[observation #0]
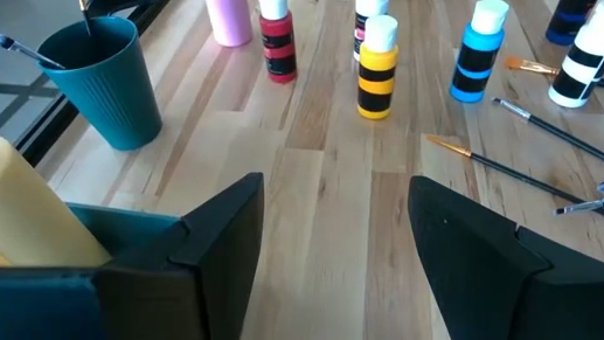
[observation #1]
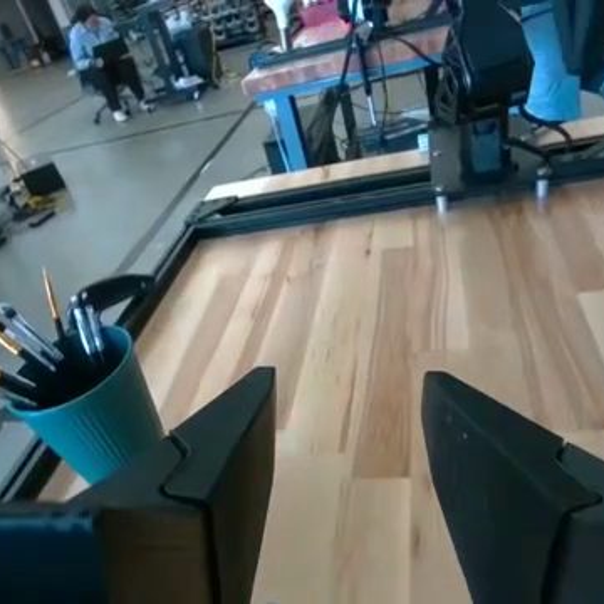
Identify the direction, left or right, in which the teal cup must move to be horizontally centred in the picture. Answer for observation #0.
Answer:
right
